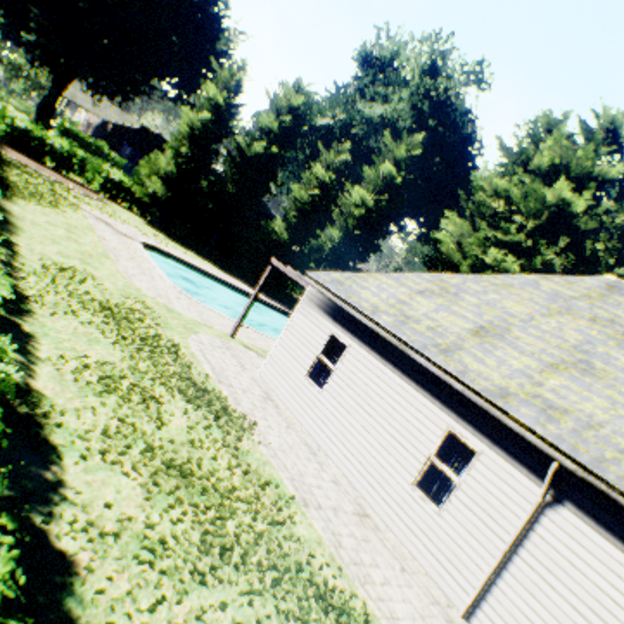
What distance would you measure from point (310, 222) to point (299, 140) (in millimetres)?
17242

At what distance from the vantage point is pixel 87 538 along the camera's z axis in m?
6.32

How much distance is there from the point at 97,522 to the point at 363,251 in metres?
40.5

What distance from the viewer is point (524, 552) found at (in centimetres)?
910

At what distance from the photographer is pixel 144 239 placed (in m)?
30.3

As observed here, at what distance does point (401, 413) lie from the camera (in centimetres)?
1231

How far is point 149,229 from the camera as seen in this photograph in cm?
3575

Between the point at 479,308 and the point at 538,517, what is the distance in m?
6.07

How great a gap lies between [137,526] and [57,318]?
6766 millimetres

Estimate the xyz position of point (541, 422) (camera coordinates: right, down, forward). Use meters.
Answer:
(4.17, 2.01, 9.74)

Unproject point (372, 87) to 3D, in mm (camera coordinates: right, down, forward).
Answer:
(5927, -21446, 54143)

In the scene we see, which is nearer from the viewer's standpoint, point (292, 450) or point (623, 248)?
point (292, 450)

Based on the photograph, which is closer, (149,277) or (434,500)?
(434,500)

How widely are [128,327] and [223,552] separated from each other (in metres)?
8.36

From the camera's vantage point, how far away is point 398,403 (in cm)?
1251

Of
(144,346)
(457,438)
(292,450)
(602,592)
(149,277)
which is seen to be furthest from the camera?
(149,277)

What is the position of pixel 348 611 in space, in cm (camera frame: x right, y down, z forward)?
(52, 425, 761)

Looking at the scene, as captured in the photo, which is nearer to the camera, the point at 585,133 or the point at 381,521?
the point at 381,521

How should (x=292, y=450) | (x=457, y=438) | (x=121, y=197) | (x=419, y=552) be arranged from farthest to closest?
(x=121, y=197)
(x=292, y=450)
(x=457, y=438)
(x=419, y=552)

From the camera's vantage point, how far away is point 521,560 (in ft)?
29.8

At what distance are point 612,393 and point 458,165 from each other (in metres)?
50.1

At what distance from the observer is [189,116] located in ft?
120

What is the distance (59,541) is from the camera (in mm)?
6035
